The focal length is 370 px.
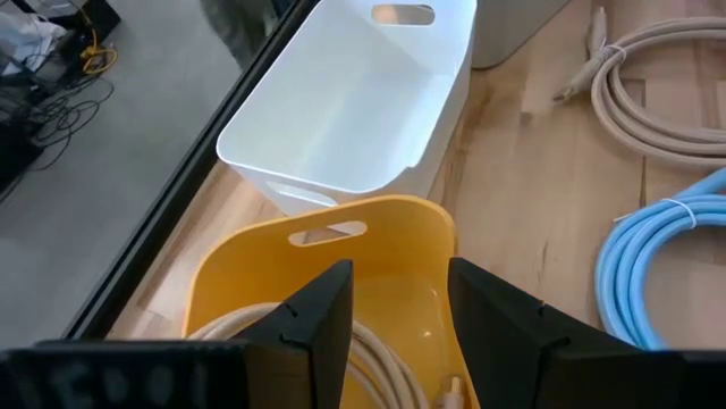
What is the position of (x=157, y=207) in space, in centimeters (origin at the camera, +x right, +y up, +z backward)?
(-19.2, 0.1, -33.5)

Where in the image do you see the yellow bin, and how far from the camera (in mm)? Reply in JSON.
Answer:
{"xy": [339, 245], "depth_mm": 230}

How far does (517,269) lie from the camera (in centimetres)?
23.9

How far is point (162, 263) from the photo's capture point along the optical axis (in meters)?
0.32

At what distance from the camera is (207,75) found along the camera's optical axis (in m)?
2.03

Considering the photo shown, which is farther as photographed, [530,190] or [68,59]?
[68,59]

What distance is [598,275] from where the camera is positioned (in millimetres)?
216

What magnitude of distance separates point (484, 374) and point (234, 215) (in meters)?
0.29

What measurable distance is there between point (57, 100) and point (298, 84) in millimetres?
2843

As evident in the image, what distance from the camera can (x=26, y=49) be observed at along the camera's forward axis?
2.37 metres

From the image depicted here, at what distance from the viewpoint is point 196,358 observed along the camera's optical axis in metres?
0.04

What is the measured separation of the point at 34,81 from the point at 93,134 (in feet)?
2.49

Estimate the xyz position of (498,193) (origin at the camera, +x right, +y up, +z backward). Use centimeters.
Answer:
(9.8, 1.0, -27.1)

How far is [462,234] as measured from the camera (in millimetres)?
262

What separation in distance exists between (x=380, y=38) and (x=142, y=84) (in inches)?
92.20

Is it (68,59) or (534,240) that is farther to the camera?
(68,59)

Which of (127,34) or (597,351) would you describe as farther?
(127,34)

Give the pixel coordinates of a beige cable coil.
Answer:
[374, 364]

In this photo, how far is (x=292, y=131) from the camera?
12.74 inches
